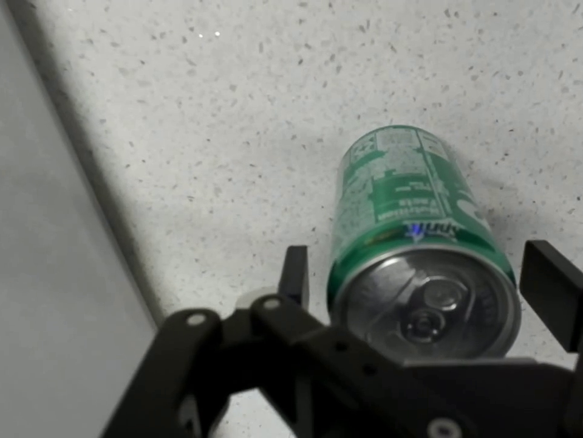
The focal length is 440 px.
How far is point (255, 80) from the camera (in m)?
0.197
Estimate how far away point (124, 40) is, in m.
0.191
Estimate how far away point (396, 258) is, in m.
0.120
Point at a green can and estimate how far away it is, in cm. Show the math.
Location: (422, 297)
Endpoints: (333, 240), (499, 247)
Size in pixels = √((499 - 333)² + (247 - 240)²) = 166 px
Physical size ≈ 4.9 cm
Depth = focal length × physical size / size in pixels = 440 × 4.9 / 166 = 13.0 cm
